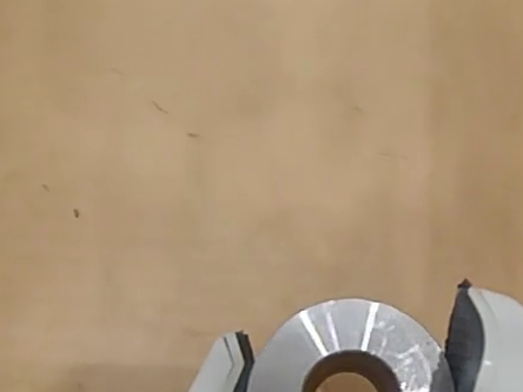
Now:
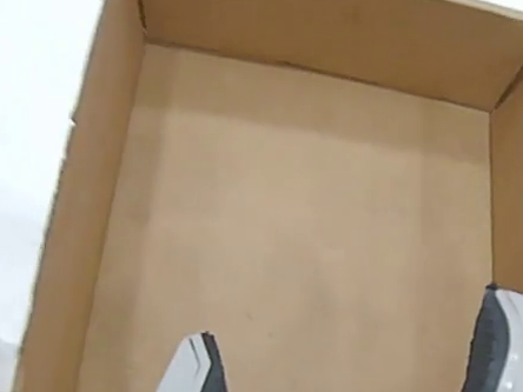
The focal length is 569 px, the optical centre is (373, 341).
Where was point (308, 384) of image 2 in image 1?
[260, 208]
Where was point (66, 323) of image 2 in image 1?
out of view
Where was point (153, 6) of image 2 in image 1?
out of view
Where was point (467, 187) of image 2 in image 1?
out of view
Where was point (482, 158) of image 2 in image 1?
out of view
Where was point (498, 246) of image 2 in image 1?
out of view
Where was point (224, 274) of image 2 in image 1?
[116, 42]
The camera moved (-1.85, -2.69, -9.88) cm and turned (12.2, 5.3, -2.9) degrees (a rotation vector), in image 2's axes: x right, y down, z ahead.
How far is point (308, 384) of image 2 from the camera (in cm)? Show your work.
Same point in image 1: (260, 208)
Lens distortion: small
Corrected for the turn = (260, 208) rotated by (-12.2, -5.3, 2.9) degrees = (212, 323)
Disparity in x = 212 - 308 = -96 px
Pixels from centre = 212 - 373 = -161 px
Depth = (focal length × move right - pixels from centre × move ahead) / disparity = (569 × (-1.85) - (-161) × (-9.88)) / (-96) = (-1052.65 - 1590.68) / (-96) = -2643.33 / (-96) = 27.5 cm
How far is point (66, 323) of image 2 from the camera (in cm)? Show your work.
Same point in image 1: out of view, so can't triangulate
Depth by eye ≈ 22.8 cm
